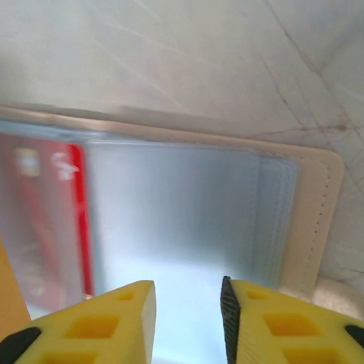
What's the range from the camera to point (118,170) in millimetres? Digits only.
107
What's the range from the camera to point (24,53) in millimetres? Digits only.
111
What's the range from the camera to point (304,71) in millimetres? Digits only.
79
